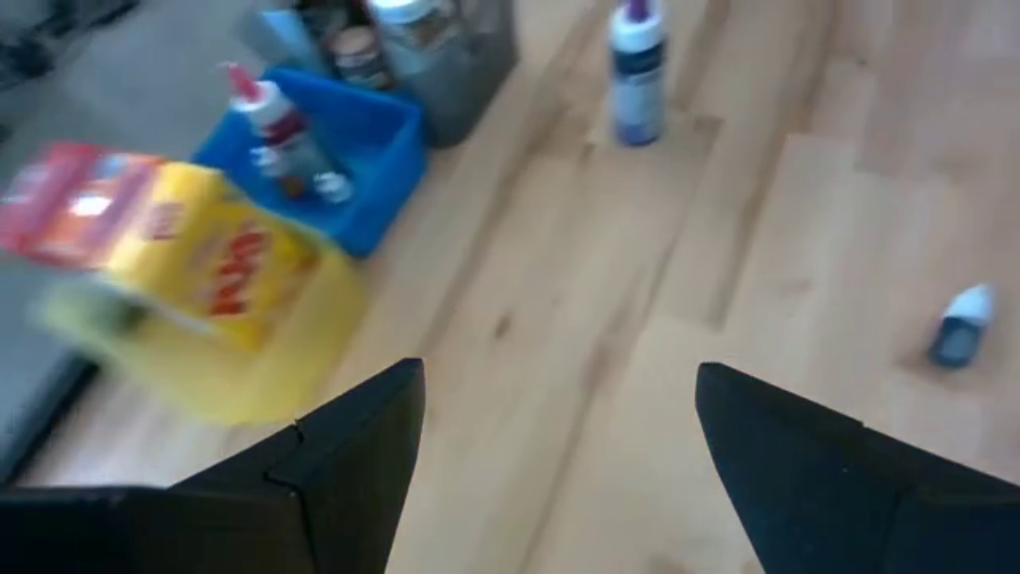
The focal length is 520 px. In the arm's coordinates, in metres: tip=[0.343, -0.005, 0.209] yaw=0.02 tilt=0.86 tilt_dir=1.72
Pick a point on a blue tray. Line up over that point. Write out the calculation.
Blue tray: pixel (367, 125)
Where the gripper would land: (589, 499)
Gap right in the image: about -0.151 m
Gap up in the image: about 0.269 m
Image right, in the arm's axes = (cos(yaw), sin(yaw)) = (cos(0.02), sin(0.02)) = (1.000, 0.020)
Image up, in the arm's axes = (-sin(yaw), cos(yaw)) = (-0.020, 1.000)
Move = gap right * image right + gap up * image up = -0.151 * (1.000, 0.020) + 0.269 * (-0.020, 1.000) = (-0.156, 0.266) m
Target = tip + move = (0.343, -0.005) + (-0.156, 0.266) = (0.187, 0.261) m
Length of the move = sqrt((-0.156)^2 + 0.266^2) = 0.308 m
Lined up before moving (within 0.02 m)? 0.308 >= 0.02, so no
